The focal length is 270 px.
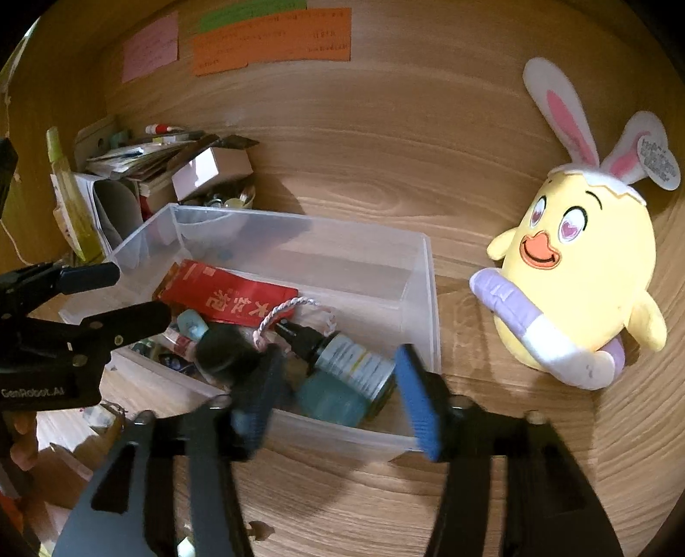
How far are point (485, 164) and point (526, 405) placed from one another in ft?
0.760

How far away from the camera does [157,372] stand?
0.105 m

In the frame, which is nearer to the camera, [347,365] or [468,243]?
[347,365]

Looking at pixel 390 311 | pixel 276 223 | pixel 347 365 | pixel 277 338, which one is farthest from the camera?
pixel 390 311

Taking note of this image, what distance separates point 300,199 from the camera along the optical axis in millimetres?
319

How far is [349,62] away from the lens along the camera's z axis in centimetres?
20.1

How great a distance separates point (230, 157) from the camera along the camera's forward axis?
264 mm

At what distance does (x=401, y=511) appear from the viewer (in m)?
0.117

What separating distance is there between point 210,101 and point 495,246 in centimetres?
38.8

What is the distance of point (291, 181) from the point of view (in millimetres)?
307

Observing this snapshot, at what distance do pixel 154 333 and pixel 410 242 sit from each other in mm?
191

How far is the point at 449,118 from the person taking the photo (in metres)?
0.212

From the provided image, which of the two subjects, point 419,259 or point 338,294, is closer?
point 419,259

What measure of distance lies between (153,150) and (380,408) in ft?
1.066

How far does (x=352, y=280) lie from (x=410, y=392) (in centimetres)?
16.1

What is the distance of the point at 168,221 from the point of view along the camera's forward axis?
23.3 cm

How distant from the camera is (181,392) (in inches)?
4.75

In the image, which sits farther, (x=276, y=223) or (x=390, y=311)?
(x=390, y=311)

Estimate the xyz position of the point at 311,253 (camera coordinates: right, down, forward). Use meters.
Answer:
(-0.028, -0.022, 0.237)

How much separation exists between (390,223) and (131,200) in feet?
1.034

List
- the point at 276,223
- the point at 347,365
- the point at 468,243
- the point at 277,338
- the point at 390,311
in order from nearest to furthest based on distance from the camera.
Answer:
the point at 347,365, the point at 277,338, the point at 276,223, the point at 390,311, the point at 468,243

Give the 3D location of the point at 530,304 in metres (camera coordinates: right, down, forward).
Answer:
(0.126, 0.017, 0.147)

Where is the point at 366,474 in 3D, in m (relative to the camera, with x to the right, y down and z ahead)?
(0.016, 0.125, 0.137)
